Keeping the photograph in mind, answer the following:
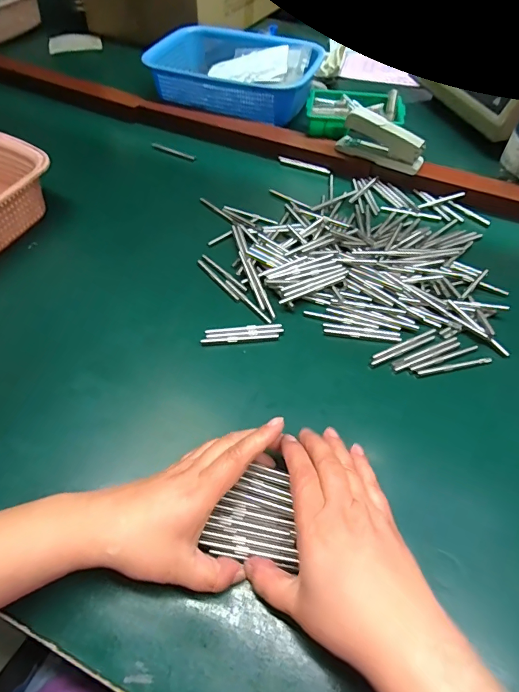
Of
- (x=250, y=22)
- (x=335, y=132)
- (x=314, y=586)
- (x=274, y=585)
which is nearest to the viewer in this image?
(x=314, y=586)

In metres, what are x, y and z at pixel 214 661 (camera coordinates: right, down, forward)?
(-0.028, 0.201, 0.265)

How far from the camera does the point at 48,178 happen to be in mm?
1148

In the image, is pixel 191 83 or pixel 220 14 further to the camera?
pixel 220 14

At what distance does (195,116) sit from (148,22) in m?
0.411

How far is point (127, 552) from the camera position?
0.852ft

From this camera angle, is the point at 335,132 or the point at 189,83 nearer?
the point at 335,132

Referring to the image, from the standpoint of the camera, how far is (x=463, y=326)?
443 millimetres

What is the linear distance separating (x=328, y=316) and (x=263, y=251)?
116 mm

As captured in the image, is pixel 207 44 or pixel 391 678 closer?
pixel 391 678

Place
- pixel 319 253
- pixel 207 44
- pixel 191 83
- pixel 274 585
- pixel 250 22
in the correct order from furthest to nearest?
pixel 250 22
pixel 207 44
pixel 191 83
pixel 319 253
pixel 274 585

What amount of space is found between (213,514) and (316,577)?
9.1cm

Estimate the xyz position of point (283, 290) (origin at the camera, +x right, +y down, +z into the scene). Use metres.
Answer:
(0.026, -0.060, 0.449)

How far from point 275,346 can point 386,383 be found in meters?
0.114

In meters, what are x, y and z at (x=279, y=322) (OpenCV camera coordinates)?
(0.022, -0.025, 0.441)

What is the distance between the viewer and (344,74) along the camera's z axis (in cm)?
88.6

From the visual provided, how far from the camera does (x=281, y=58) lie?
754 mm

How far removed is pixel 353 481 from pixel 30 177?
473 millimetres

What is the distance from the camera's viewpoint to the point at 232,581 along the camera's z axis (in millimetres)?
282

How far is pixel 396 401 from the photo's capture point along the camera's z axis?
1.318 feet

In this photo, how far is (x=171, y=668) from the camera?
0.262 meters

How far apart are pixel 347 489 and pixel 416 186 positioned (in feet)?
1.564

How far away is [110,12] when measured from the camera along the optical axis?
92.1 centimetres
